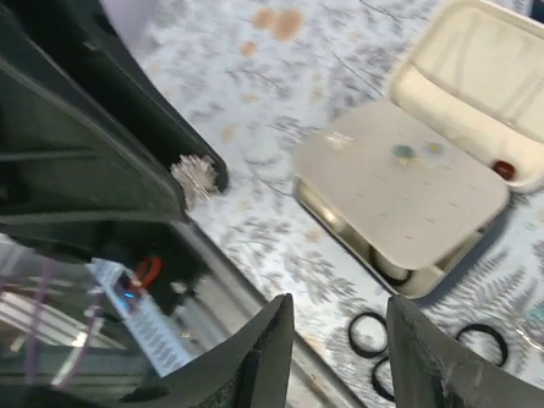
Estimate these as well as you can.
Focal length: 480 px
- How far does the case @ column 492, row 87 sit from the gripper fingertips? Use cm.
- Estimated at 28.1 cm.
